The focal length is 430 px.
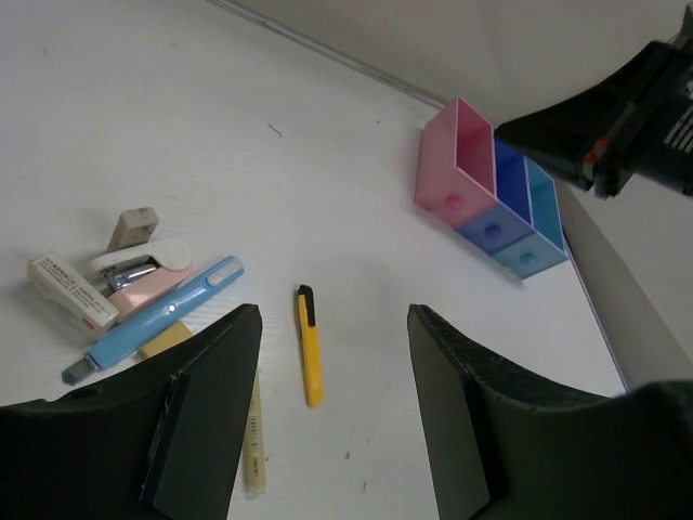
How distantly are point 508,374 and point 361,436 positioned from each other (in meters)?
0.297

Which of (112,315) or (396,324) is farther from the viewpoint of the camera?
(396,324)

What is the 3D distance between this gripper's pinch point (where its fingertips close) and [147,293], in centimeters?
18.1

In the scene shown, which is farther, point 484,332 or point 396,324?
point 484,332

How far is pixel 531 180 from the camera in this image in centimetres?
67.7

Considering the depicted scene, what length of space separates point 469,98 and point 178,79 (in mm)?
544

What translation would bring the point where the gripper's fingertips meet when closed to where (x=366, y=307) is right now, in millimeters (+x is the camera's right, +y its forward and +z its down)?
(23, 270, 24)

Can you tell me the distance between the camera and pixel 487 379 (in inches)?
3.10

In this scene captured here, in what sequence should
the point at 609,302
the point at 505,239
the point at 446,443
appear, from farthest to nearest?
the point at 609,302 > the point at 505,239 > the point at 446,443

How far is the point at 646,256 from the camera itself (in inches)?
28.56

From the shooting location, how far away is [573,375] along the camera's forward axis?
0.599 meters

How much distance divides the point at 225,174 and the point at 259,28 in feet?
0.786

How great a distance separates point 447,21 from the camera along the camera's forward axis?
0.608 metres

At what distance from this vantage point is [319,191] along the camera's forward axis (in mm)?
451

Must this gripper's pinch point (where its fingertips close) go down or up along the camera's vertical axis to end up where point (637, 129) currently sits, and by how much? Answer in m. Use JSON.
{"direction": "up", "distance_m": 0.106}

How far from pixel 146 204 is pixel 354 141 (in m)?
0.279

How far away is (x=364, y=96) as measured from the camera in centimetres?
58.5

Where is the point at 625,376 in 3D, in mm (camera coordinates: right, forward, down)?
(486, 739, 194)

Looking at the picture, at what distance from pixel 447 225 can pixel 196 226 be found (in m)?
0.341

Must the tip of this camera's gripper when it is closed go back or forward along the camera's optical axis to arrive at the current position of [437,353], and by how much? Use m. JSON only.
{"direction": "back", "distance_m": 0.051}

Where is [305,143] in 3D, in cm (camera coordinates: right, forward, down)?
(-4.9, 47.1, -13.6)

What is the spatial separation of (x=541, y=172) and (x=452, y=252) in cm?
24.4

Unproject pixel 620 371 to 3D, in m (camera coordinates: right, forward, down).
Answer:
(0.458, 0.708, 0.177)

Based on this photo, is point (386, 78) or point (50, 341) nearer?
point (50, 341)

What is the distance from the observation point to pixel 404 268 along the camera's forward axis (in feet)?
1.574

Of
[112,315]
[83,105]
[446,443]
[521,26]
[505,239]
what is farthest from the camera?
[521,26]

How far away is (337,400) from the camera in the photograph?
1.163 feet
